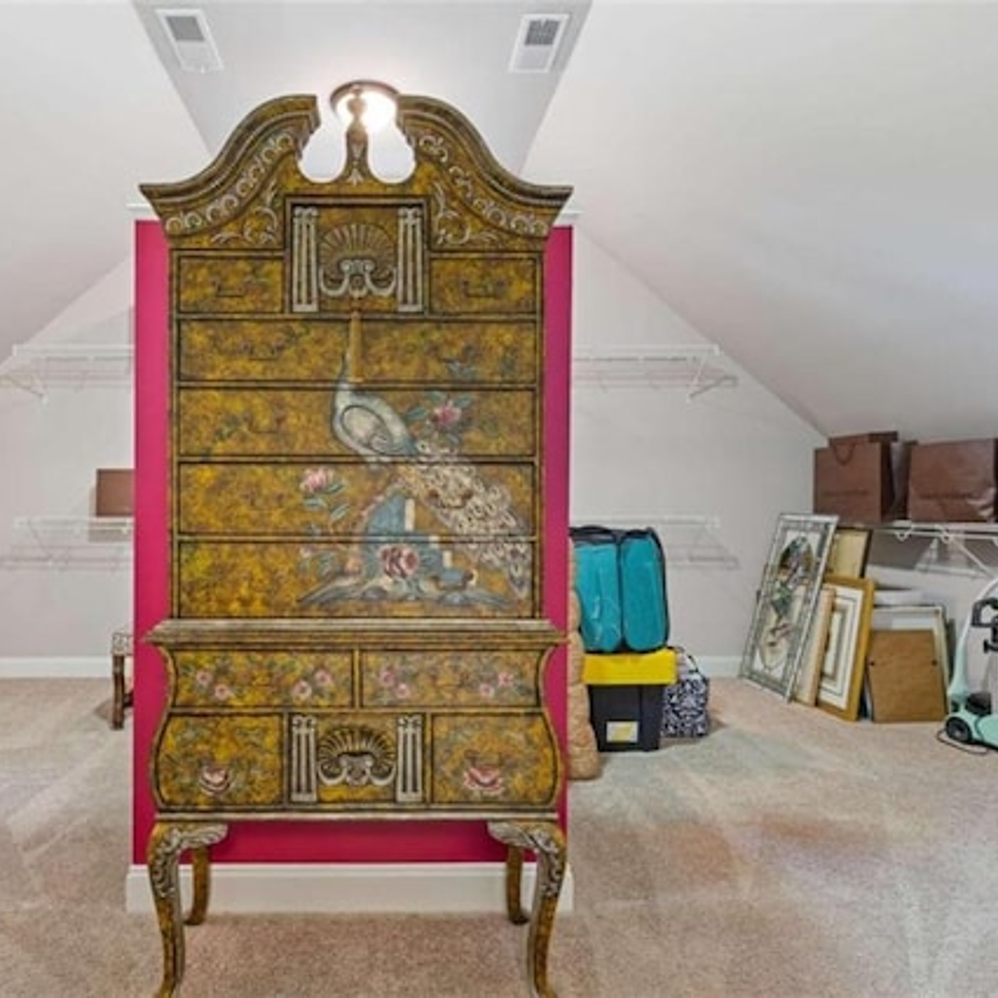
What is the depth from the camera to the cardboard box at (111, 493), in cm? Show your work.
Edge pixels: (114, 468), (114, 517)
Physical size across the line of sight ≈ 28.8 cm
Size in the image = 517 - 468 = 49 px
Focal length ≈ 770 px
Distance = focal length * physical size / size in the image = 770 * 28.8 / 49 = 452.6 cm
